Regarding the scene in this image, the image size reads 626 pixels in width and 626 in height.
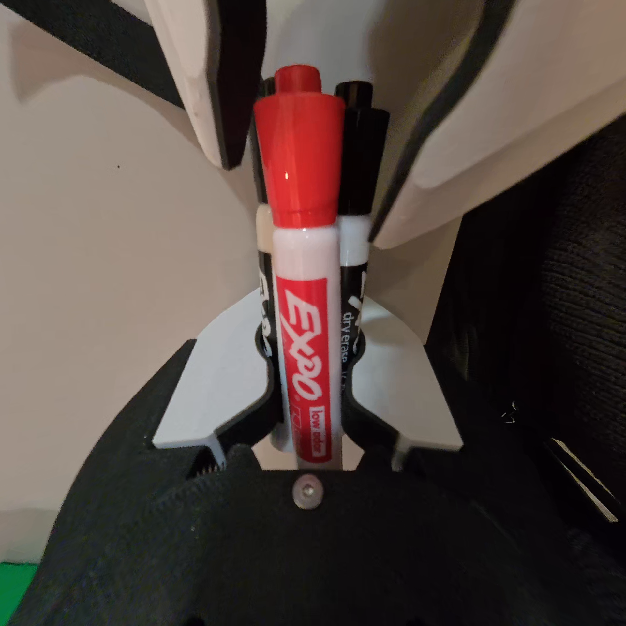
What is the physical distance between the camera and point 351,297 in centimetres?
8.2

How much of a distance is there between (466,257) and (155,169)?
223 millimetres

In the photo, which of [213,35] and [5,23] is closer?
[213,35]

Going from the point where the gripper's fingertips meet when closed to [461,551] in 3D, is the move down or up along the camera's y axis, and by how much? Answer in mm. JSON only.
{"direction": "down", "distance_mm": 48}

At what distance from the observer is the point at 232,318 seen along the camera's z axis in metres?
0.105

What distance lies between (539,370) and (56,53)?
12.89 inches

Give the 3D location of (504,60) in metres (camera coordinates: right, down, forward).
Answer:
(0.022, -0.028, 0.030)

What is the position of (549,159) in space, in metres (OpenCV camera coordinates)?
(0.034, -0.022, 0.038)

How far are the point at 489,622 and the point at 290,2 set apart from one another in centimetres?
18.1

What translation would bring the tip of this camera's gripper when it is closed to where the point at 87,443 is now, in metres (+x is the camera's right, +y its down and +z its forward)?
(-0.164, 0.105, 0.048)

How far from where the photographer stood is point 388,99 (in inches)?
4.58

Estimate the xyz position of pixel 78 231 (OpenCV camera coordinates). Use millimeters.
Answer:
(-120, -42, 134)

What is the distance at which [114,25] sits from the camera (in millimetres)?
102

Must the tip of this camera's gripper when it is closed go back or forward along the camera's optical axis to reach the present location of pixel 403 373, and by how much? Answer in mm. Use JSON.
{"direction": "back", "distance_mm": 64}

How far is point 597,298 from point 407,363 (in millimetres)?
147

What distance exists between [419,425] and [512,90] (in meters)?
0.065

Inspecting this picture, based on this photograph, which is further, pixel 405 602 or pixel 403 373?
pixel 403 373

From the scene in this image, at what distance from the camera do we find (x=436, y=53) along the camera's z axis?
0.110 metres

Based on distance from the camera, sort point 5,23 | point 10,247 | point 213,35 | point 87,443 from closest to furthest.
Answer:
point 213,35 < point 5,23 < point 10,247 < point 87,443

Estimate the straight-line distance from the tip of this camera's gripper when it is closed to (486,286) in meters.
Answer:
0.161

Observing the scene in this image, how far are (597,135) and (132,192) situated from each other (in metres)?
0.246

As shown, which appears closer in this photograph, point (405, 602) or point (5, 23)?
point (405, 602)

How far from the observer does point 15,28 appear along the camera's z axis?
10.3cm

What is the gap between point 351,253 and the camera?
0.245 ft

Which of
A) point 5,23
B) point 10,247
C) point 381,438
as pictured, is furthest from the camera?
point 10,247

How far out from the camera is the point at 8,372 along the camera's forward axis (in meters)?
0.166

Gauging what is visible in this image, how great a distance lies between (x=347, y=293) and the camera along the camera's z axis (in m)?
0.081
